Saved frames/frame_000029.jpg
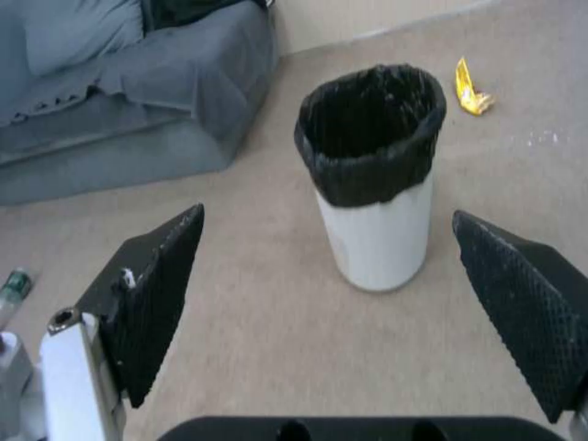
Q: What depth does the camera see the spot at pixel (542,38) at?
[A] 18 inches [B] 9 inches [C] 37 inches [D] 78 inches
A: C
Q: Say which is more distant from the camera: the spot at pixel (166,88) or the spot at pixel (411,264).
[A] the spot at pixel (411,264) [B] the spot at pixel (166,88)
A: B
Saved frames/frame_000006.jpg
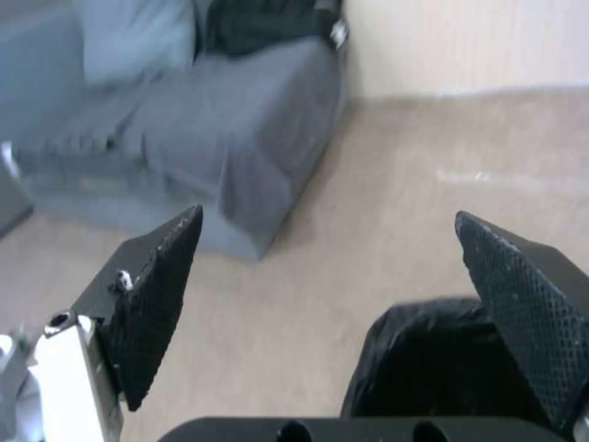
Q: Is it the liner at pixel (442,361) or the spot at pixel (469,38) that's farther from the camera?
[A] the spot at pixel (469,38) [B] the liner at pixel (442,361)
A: A
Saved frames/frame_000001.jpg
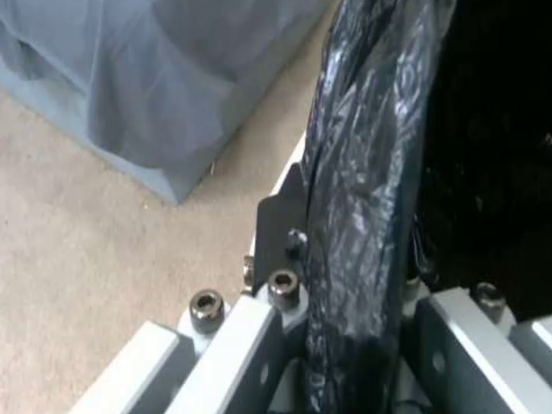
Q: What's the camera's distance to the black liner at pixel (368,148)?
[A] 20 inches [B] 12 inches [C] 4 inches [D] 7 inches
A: C
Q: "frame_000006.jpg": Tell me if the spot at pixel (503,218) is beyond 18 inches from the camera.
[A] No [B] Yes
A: B
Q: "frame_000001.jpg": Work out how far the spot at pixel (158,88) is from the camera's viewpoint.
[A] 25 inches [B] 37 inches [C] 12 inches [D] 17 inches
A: D
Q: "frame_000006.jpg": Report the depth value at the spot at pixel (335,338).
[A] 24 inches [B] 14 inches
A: A
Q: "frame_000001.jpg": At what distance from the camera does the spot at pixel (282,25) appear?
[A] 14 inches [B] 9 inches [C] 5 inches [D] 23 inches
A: D
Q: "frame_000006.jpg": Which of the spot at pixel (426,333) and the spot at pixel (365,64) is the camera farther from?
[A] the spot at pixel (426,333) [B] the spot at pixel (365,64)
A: B
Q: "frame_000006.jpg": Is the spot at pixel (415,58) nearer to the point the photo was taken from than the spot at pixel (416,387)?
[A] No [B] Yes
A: A
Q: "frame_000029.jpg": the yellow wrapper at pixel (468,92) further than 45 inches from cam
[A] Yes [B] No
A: B
